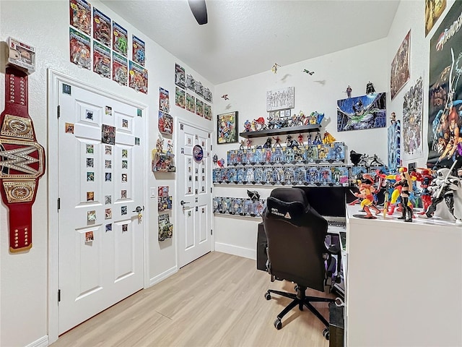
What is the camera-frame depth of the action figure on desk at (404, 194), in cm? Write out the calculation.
Opposite edges: (404, 167), (405, 221)
True size across the line of sight ≈ 25.0 cm
Size in pixels = sqrt((405 - 404)^2 + (221 - 167)^2) = 54 px
Focal length ≈ 200 px
Distance = focal length * true size / size in pixels = 200 * 25.0 / 54 = 92.6 cm
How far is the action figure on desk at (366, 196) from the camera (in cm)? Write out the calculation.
Opposite edges: (362, 175), (373, 218)
True size across the line of sight ≈ 23.8 cm
Size in pixels = sqrt((373 - 362)^2 + (218 - 175)^2) = 44 px
Distance = focal length * true size / size in pixels = 200 * 23.8 / 44 = 108.2 cm
